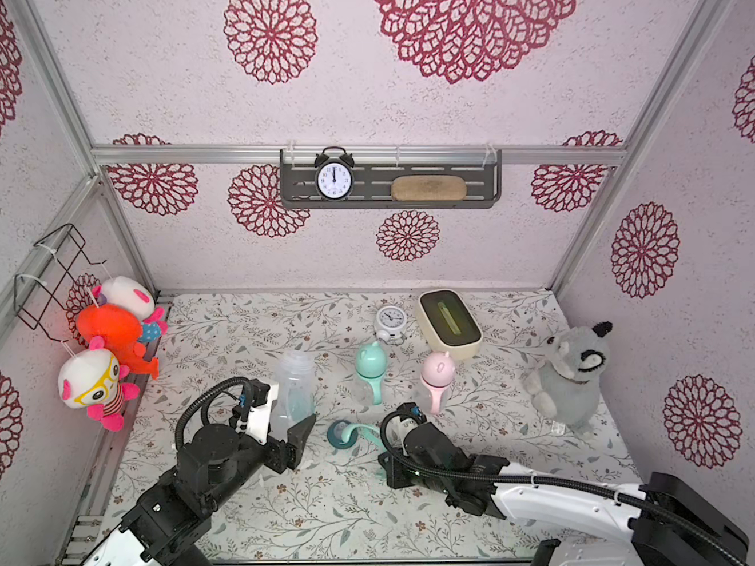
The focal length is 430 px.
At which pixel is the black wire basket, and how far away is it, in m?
(32, 298), 0.737 m
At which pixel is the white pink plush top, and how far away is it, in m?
(118, 291), 0.954 m
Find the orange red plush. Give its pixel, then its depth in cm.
(114, 324), 90.5 cm
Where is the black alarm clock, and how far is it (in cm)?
(334, 179), 91.6 cm
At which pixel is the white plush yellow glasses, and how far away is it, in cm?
(91, 378), 81.2 cm
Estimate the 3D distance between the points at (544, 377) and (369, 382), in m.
0.394
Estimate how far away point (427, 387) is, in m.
0.892
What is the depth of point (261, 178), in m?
1.010
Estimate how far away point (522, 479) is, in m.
0.575
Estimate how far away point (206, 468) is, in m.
0.511
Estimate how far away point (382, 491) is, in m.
0.877
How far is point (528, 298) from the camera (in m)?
1.226
